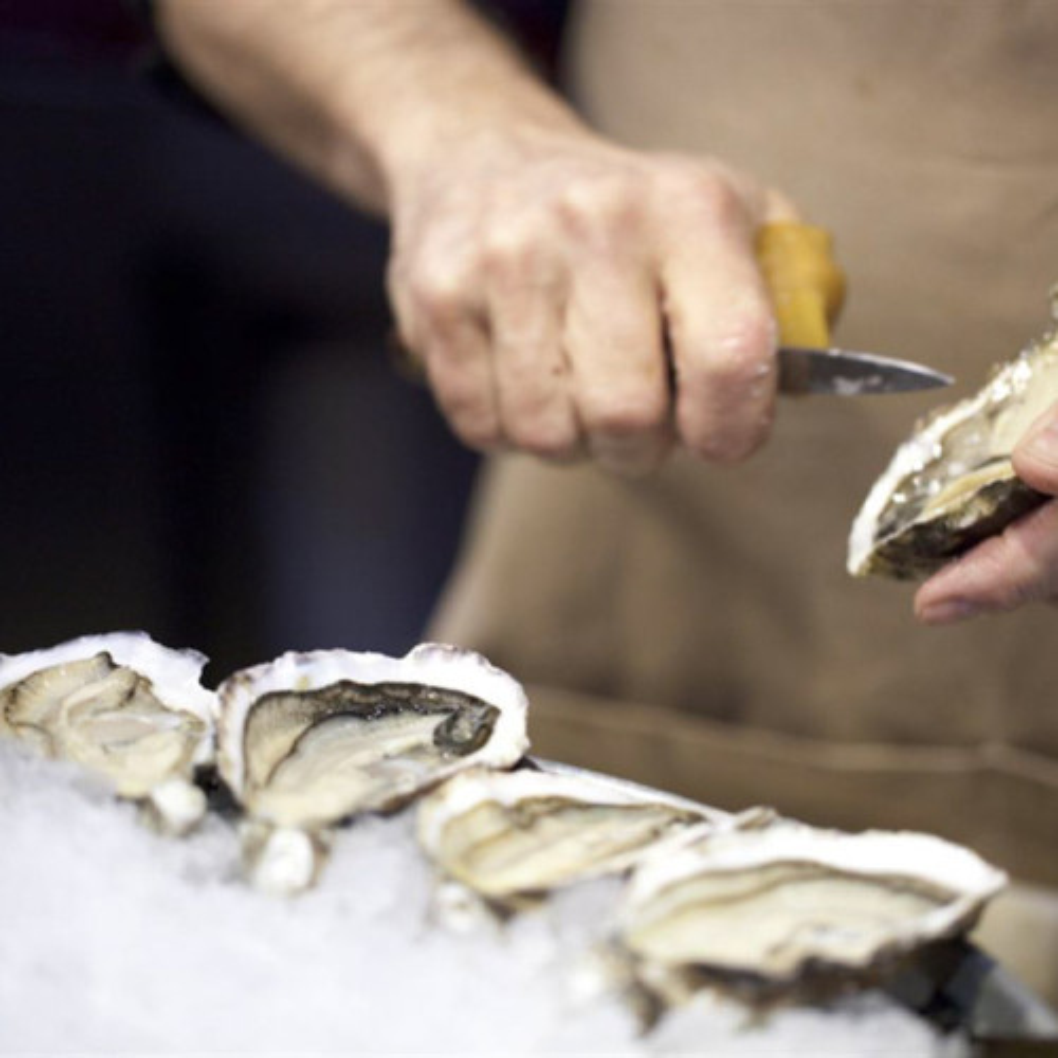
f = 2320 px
<question>Which is farther from the spot the photo was taken from, the metal knife blade @ (851,373) or the oyster @ (800,904)?</question>
<answer>I'd go with the metal knife blade.</answer>
<question>How far back from the lens is the yellow knife handle @ (800,280)?</question>
<answer>I'd estimate 0.629 m.</answer>
<question>How much is the distance from the yellow knife handle @ (800,280) to the oyster @ (800,904)?</question>
<answer>~0.245 m</answer>
